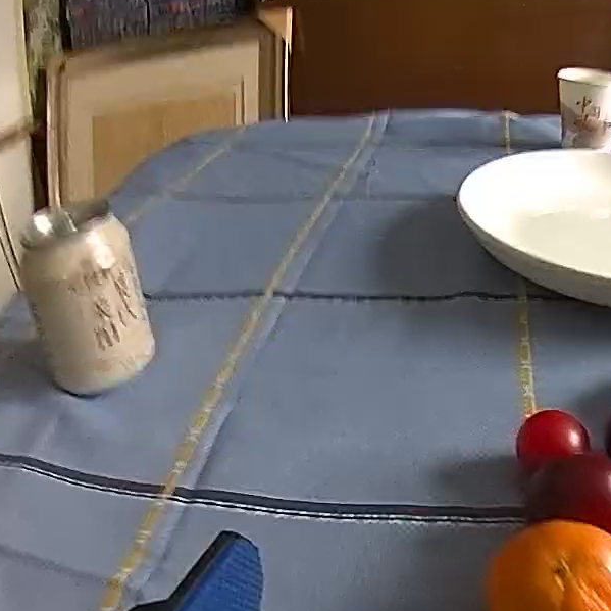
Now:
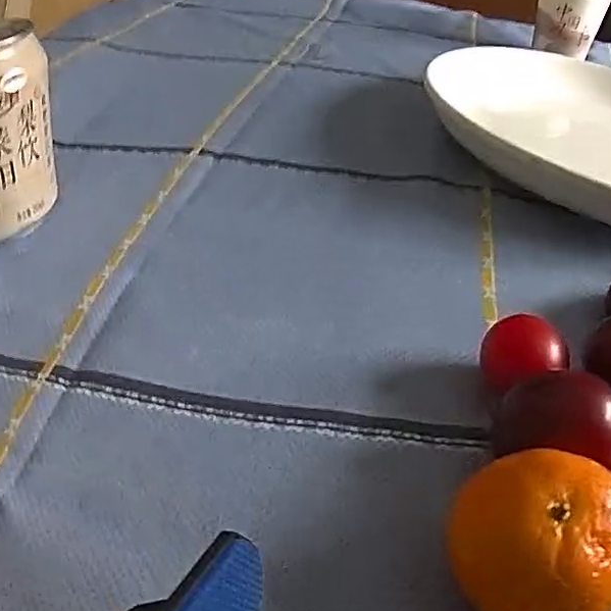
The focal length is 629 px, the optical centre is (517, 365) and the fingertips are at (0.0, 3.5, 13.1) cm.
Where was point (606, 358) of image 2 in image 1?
out of view
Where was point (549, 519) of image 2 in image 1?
[553, 576]
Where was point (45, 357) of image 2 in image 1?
[164, 481]
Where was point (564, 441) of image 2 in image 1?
[574, 512]
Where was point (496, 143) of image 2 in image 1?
[523, 256]
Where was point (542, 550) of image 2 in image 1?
[549, 600]
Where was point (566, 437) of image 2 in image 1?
[575, 509]
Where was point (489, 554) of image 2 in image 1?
[512, 606]
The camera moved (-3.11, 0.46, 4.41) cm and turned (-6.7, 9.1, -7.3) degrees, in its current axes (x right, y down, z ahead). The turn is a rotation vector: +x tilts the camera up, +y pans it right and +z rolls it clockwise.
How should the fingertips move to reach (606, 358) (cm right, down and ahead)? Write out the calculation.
Same point in image 1: out of view, so can't triangulate
Estimated depth ≈ 21.0 cm
Right of the camera = (x - centre x) · depth / focal length = (606 - 517) · 21.0 / 629 = 3.0 cm
Down from the camera = (y - centre y) · depth / focal length = (358 - 365) · 21.0 / 629 = -0.2 cm
From the fingertips = (right, down, depth) - fingertips = (3.0, -0.2, 21.0) - (0.0, 3.5, 13.1) = (3.0, -3.7, 7.9) cm
Between the fingers? no
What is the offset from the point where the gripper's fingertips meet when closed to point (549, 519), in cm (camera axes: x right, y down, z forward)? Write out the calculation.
Same point in image 1: (553, 576)
Lens distortion: small
Corrected for the turn = (553, 576) rotated by (6.7, -9.1, 7.3) degrees = (432, 495)
Parallax in x = 432 - 549 = -117 px
Pixels from centre = 432 - 517 = -85 px
Depth = (focal length · move right - pixels from centre · move ahead) / parallax = (629 · (-3.11) - (-85) · 4.41) / (-117) = (-1956.19 - (-374.85)) / (-117) = -1581.34 / (-117) = 13.5 cm
Right of the camera = (x - centre x) · depth / focal length = (549 - 517) · 13.5 / 629 = 0.7 cm
Down from the camera = (y - centre y) · depth / focal length = (519 - 365) · 13.5 / 629 = 3.3 cm
From the fingertips = (right, down, depth) - fingertips = (0.7, 3.3, 13.5) - (0.0, 3.5, 13.1) = (0.7, -0.2, 0.4) cm
Between the fingers? yes
